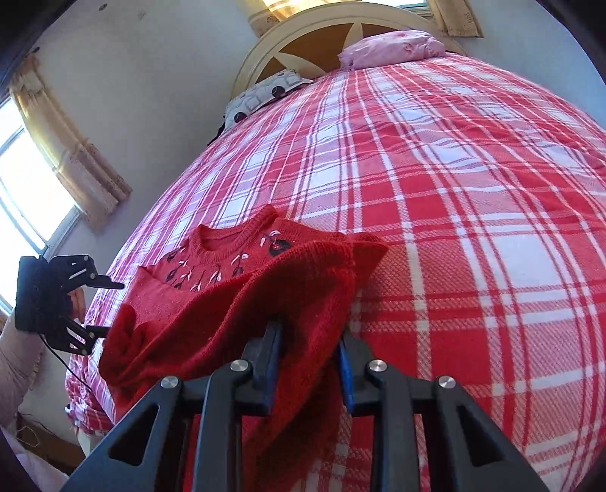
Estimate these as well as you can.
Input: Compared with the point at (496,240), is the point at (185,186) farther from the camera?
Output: yes
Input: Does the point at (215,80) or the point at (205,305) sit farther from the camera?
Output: the point at (215,80)
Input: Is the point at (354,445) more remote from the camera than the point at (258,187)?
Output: no
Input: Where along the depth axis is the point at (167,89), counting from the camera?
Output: roughly 144.3cm
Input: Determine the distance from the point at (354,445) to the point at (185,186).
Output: roughly 79.9cm
